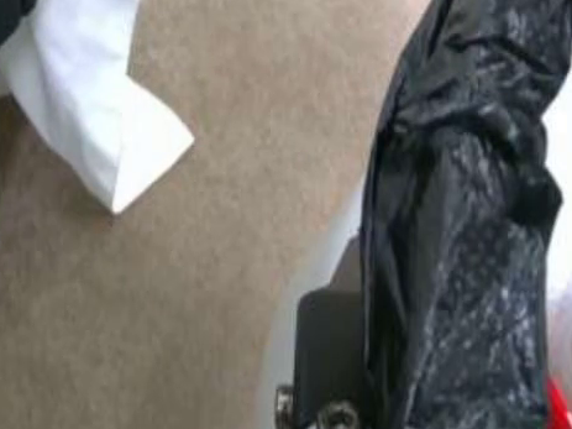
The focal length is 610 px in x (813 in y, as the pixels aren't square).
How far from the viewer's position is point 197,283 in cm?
54.4

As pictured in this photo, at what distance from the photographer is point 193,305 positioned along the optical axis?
53.4 centimetres

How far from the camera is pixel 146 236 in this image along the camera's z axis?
54.2cm

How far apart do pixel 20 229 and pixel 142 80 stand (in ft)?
0.535

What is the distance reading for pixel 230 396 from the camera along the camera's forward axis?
0.514 metres

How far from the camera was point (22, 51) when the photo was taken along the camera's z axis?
17.25 inches

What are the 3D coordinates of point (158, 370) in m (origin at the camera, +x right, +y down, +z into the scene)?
(-0.104, 0.097, 0.501)

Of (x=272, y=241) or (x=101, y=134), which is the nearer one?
(x=101, y=134)

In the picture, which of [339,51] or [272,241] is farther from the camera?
[339,51]

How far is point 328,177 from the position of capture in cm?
64.7

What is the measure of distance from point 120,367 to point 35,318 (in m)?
0.070

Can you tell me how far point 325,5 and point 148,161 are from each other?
292mm

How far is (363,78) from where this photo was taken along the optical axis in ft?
2.379

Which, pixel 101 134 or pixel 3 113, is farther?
pixel 3 113

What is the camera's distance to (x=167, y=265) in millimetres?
539

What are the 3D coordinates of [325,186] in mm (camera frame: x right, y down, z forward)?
(43, -22, 641)

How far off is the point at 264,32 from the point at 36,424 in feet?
1.285

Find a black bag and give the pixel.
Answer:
(452, 330)
